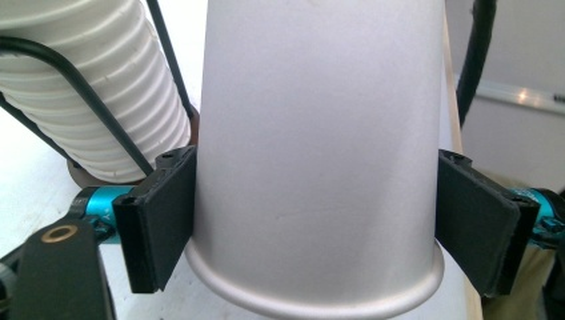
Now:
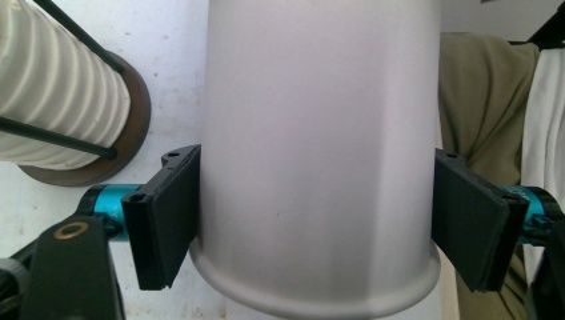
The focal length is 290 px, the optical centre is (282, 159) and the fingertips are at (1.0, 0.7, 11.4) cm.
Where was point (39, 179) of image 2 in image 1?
[80, 184]
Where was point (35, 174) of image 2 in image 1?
[79, 178]
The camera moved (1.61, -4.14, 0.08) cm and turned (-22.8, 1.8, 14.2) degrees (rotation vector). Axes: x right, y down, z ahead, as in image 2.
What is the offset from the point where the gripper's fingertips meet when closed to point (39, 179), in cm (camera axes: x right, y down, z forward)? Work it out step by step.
Match in image 1: (80, 184)
Lens distortion: small
Corrected for the turn = (80, 184) rotated by (22.8, -1.8, -14.2) degrees = (62, 119)
Disparity in y = 119 - 179 = -60 px
Pixels from centre = 119 - 159 = -40 px
Depth = (focal length * move down - pixels from centre * move ahead) / disparity = (290 * (-4.14) - (-40) * 0.08) / (-60) = (-1200.6 - (-3.2)) / (-60) = -1197.4 / (-60) = 20.0 cm
Right of the camera ≈ -17.0 cm
Down from the camera ≈ 1.4 cm
Offset = (right, down, depth) - fingertips = (-17.0, 1.4, 20.0) - (1.0, 0.7, 11.4) = (-18.0, 0.7, 8.6) cm
Would the fingertips close on that exact spot? no
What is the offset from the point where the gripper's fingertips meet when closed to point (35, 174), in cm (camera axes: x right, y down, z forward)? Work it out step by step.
Match in image 1: (79, 178)
Lens distortion: small
Corrected for the turn = (79, 178) rotated by (22.8, -1.8, -14.2) degrees = (58, 114)
Disparity in y = 114 - 174 = -60 px
Pixels from centre = 114 - 159 = -45 px
Depth = (focal length * move down - pixels from centre * move ahead) / disparity = (290 * (-4.14) - (-45) * 0.08) / (-60) = (-1200.6 - (-3.6)) / (-60) = -1197 / (-60) = 19.9 cm
Right of the camera ≈ -17.2 cm
Down from the camera ≈ 1.0 cm
Offset = (right, down, depth) - fingertips = (-17.2, 1.0, 19.9) - (1.0, 0.7, 11.4) = (-18.2, 0.3, 8.5) cm
Would the fingertips close on that exact spot? no
